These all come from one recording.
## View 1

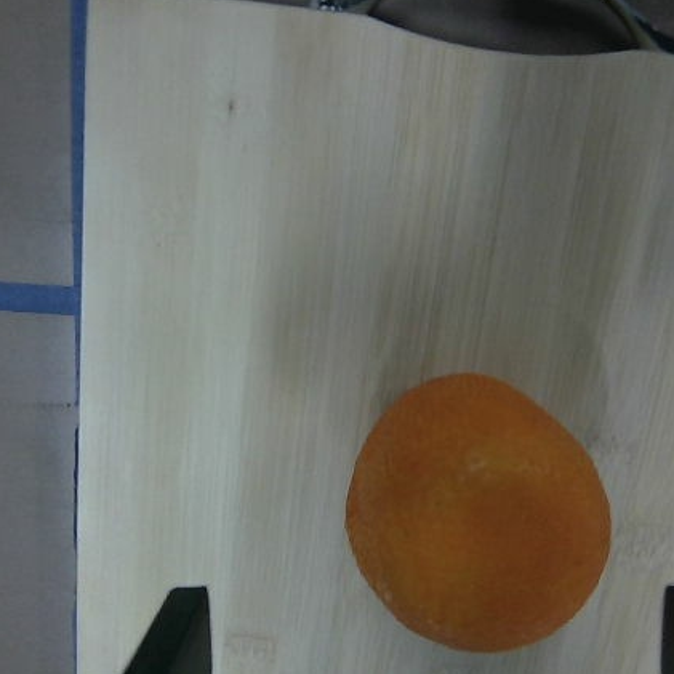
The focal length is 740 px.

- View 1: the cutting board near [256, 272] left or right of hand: left
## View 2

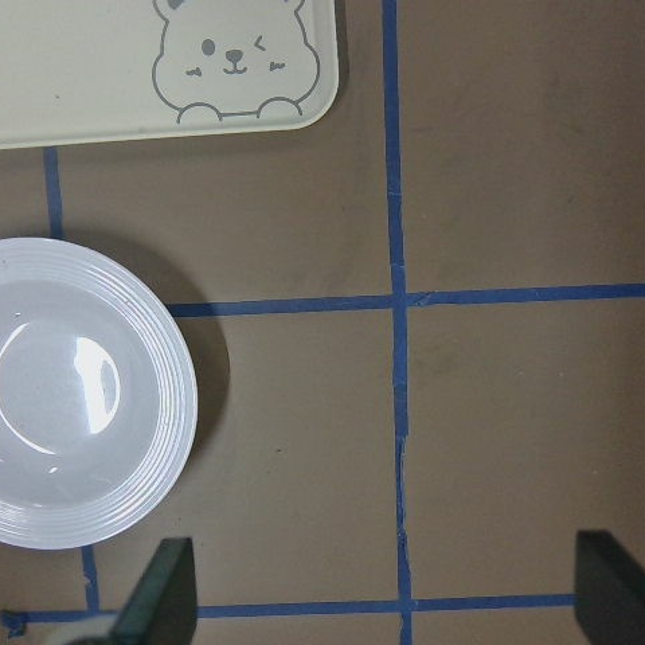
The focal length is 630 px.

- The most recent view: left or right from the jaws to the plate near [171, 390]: left
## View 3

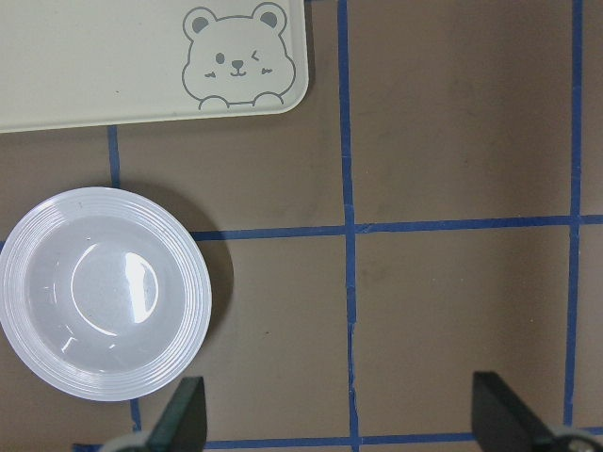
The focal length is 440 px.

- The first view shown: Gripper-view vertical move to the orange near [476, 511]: up
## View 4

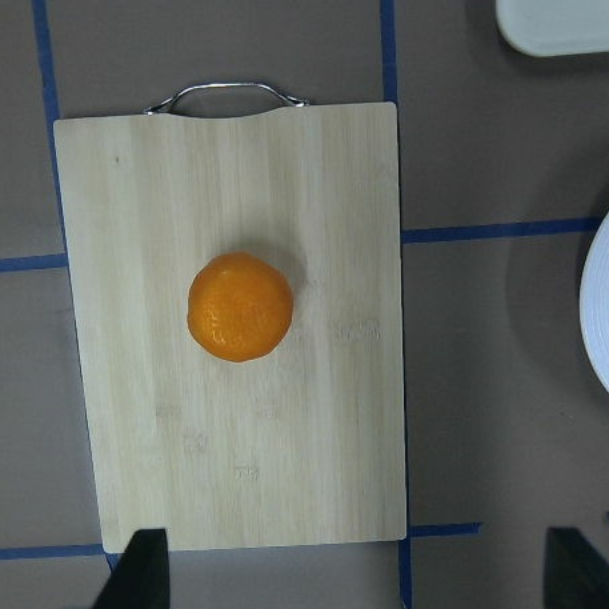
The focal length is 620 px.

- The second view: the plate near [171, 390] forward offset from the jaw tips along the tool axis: 0.277 m
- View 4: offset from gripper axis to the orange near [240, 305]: left 0.054 m; up 0.041 m
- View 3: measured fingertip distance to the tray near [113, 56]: 0.419 m
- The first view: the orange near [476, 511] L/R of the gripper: right
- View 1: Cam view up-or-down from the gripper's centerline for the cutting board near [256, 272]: up
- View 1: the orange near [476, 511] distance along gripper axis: 0.026 m
